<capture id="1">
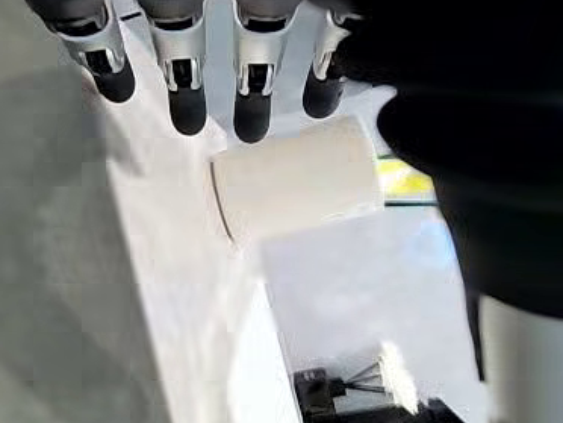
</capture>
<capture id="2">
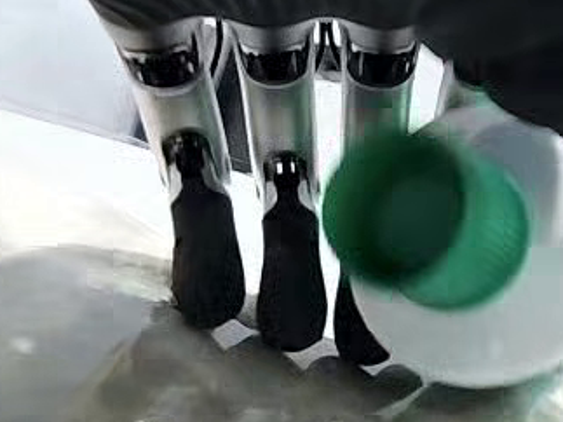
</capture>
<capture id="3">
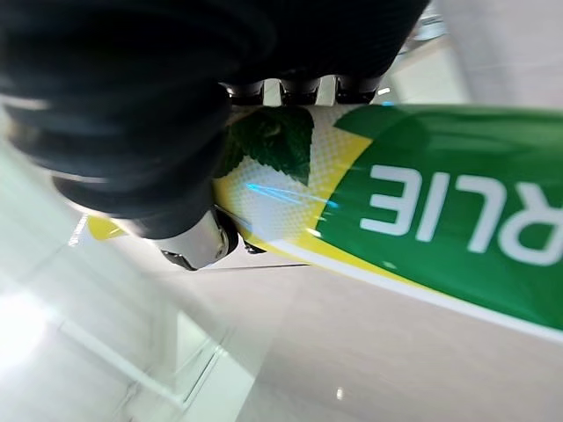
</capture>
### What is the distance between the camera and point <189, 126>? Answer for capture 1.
Somewhere near 16.8 centimeters.

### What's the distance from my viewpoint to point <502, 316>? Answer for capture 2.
Its depth is about 11.0 centimeters.

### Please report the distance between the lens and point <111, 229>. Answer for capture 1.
Close to 17.2 centimeters.

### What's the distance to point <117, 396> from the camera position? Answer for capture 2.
Its depth is about 12.5 centimeters.

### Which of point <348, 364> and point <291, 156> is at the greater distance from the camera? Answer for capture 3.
Point <348, 364>, by depth.

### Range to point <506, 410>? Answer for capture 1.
I'd say 9.4 centimeters.

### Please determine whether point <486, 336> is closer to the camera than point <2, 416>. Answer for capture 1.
Yes.

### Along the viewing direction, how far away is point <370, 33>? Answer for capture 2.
11.9 centimeters or so.

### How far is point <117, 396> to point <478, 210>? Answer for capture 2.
~9.0 centimeters

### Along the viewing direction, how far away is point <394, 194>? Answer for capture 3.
Looks like 7.9 centimeters.

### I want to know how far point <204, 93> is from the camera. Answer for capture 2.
I'd say 14.0 centimeters.

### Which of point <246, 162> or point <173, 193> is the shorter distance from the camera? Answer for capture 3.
The nearer one is point <173, 193>.

